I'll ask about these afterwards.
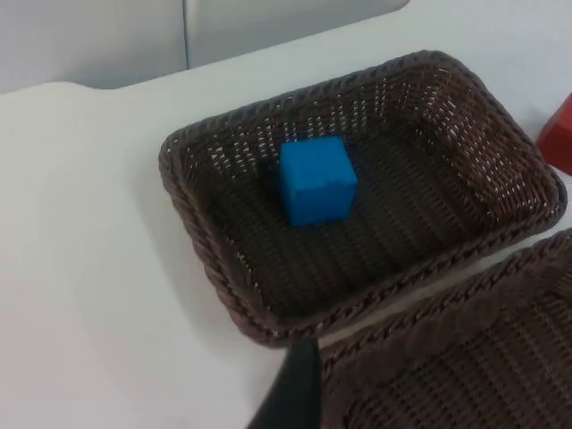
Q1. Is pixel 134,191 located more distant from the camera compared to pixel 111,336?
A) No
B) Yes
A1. B) Yes

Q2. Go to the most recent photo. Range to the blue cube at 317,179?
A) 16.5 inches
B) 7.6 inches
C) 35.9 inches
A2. A) 16.5 inches

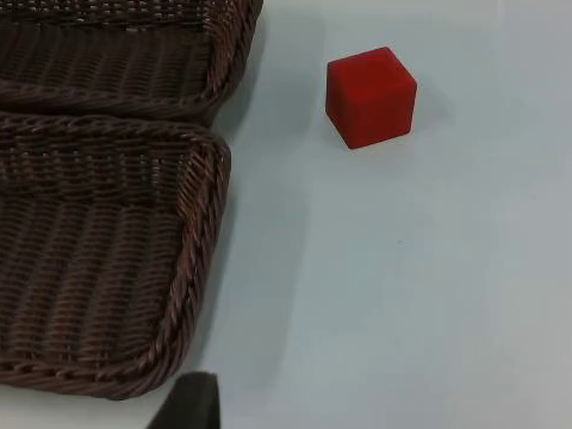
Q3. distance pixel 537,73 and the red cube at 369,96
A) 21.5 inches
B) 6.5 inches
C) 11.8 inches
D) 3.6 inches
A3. B) 6.5 inches

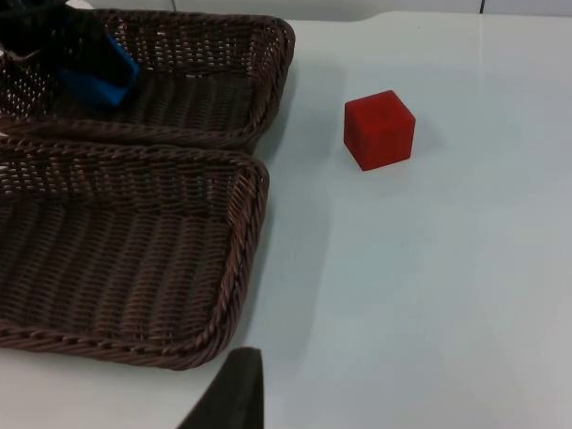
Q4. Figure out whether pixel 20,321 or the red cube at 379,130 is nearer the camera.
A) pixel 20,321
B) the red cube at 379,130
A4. A) pixel 20,321

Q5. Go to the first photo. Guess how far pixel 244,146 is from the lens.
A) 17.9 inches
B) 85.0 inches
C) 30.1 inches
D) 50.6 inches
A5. A) 17.9 inches

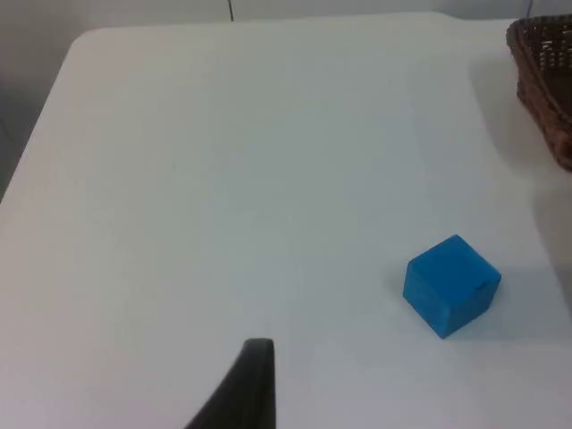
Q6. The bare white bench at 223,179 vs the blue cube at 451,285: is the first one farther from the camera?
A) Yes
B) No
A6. A) Yes

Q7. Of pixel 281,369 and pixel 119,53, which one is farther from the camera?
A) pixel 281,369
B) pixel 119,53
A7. B) pixel 119,53

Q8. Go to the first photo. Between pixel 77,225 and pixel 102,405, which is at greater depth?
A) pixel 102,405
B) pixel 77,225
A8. B) pixel 77,225

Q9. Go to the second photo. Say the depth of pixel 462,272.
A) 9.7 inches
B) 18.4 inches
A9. B) 18.4 inches

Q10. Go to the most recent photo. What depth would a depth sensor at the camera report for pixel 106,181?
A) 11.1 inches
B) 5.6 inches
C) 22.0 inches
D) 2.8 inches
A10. C) 22.0 inches

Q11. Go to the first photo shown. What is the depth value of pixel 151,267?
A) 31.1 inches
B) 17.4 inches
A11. B) 17.4 inches

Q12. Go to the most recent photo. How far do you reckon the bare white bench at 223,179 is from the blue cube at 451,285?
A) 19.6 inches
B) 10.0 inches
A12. B) 10.0 inches

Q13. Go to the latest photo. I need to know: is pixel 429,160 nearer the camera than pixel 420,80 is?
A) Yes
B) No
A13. A) Yes

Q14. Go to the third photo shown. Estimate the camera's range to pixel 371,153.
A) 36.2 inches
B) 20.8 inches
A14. B) 20.8 inches

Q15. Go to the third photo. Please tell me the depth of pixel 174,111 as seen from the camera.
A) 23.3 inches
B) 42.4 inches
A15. A) 23.3 inches

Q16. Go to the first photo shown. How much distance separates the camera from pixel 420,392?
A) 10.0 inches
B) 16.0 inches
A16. B) 16.0 inches

